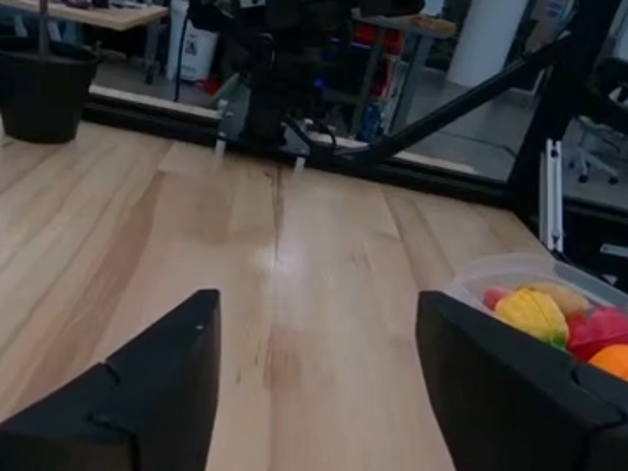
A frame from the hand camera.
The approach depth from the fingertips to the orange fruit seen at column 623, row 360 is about 23.7 cm.
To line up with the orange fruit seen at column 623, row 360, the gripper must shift right.
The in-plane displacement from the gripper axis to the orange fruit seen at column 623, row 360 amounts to 23.4 cm to the right and 16.6 cm down.
